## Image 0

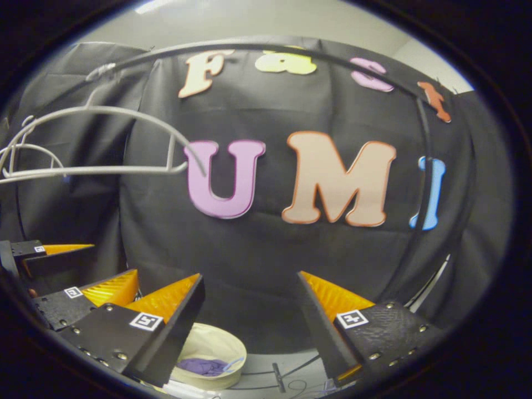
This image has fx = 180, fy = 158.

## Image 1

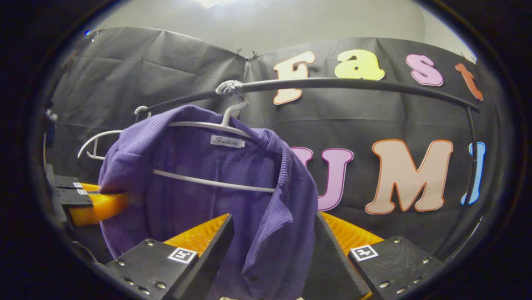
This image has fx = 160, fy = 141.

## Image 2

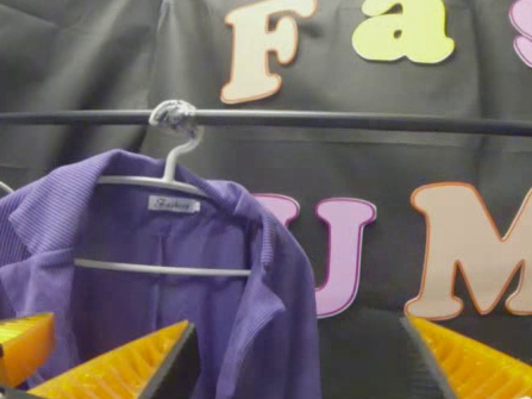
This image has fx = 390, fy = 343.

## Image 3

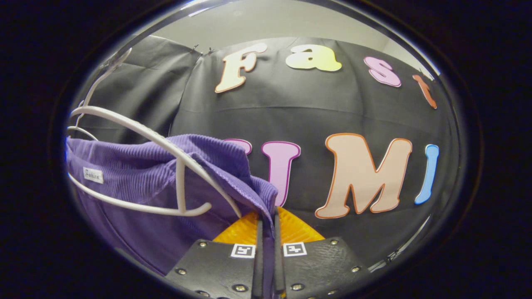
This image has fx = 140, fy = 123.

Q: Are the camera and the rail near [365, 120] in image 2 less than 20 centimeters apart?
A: No.
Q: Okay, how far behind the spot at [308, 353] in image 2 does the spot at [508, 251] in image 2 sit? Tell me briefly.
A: Depth difference is 15.4 centimeters.
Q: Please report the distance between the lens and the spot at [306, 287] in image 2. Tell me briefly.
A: The spot at [306, 287] in image 2 sits about 48.0 centimeters away.
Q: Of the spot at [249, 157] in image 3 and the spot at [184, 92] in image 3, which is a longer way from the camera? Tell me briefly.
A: The spot at [184, 92] in image 3 is further away.
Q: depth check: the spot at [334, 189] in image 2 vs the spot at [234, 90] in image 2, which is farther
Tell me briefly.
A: It's the spot at [234, 90] in image 2.
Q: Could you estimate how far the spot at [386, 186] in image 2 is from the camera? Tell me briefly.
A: 72.3 centimeters from the camera.
